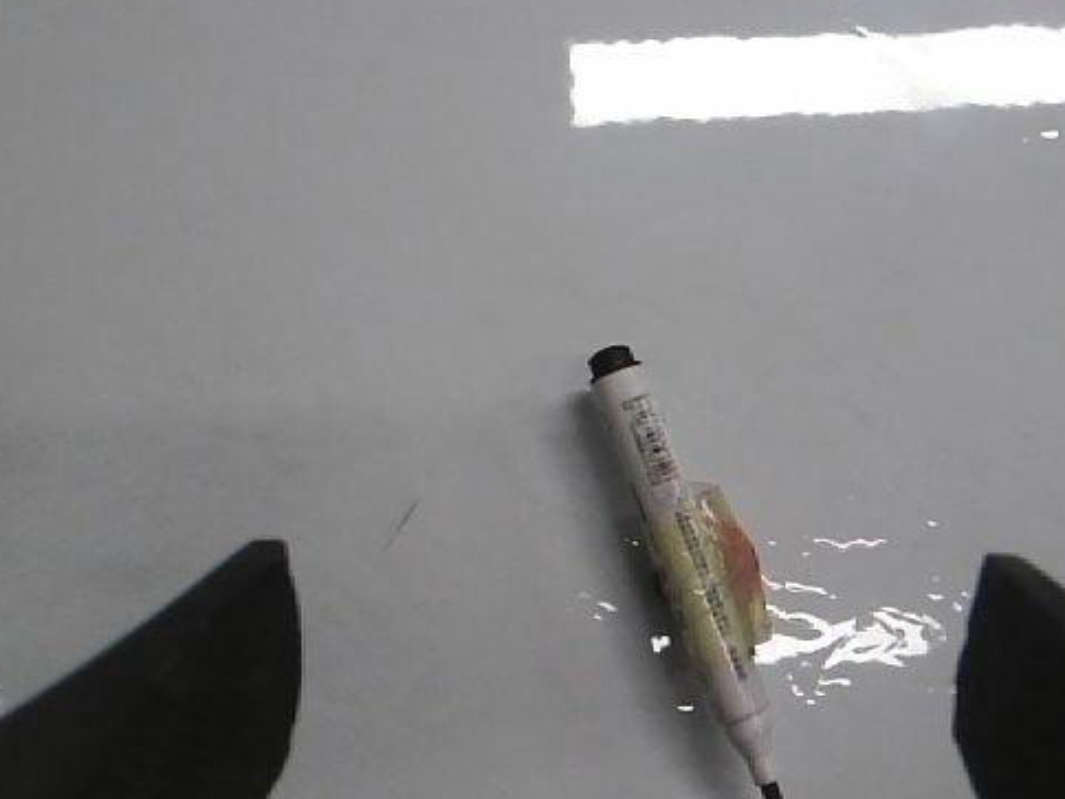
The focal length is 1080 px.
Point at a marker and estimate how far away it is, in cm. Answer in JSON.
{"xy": [703, 551], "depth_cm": 29.8}
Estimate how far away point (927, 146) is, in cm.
35.8
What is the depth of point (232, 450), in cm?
31.4
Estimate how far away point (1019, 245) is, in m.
0.354
